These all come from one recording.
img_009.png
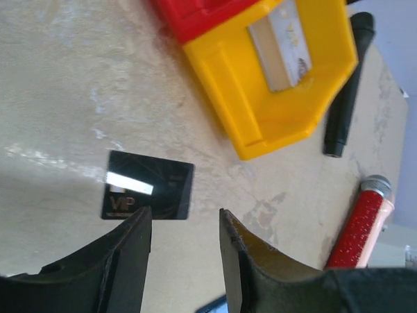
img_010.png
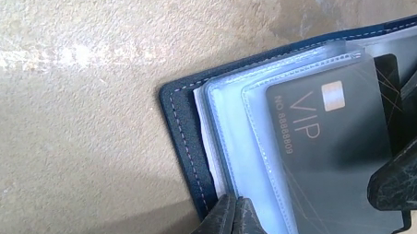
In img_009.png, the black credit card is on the left.
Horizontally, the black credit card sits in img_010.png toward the right.
